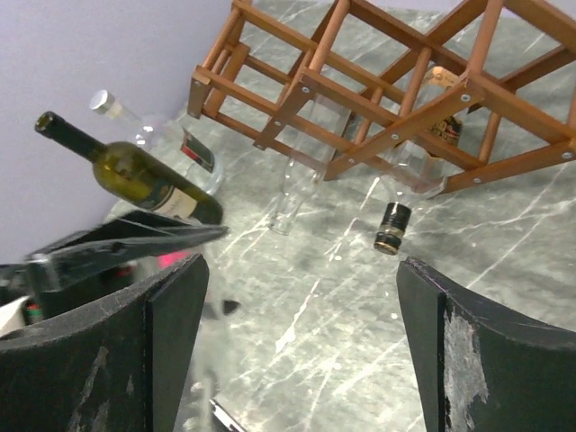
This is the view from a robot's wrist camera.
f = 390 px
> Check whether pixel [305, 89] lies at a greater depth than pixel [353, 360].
nope
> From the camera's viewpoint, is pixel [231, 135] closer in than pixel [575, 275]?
nope
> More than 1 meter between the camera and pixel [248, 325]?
nope
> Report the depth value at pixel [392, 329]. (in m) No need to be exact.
0.47 meters
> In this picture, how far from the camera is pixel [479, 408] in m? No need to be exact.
0.07 meters
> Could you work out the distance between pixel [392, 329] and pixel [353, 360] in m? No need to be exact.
0.06 meters
